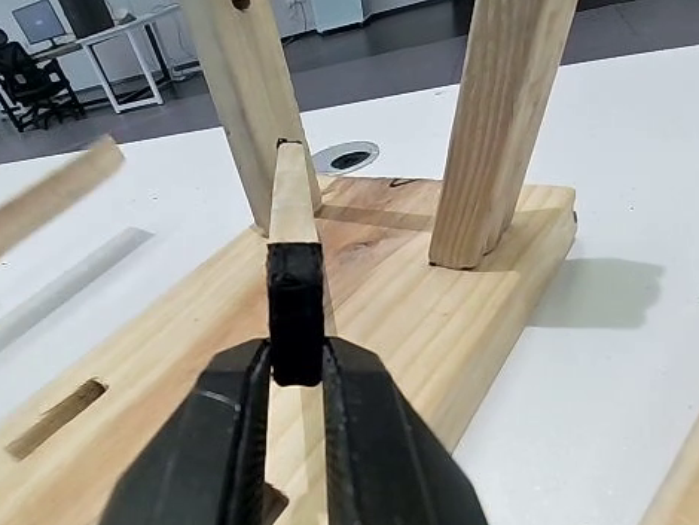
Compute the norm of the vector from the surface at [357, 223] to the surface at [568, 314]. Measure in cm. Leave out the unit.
9.5
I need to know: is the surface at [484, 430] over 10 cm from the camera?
yep
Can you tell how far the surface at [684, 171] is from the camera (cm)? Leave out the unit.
24.1
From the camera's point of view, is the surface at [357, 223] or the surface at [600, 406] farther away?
surface at [357, 223]
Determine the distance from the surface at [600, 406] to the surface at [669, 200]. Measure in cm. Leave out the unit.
12.8
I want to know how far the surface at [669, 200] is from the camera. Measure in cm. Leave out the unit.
22.4
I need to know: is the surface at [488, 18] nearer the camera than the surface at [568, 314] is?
yep
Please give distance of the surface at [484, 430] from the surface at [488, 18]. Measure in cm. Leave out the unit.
11.7
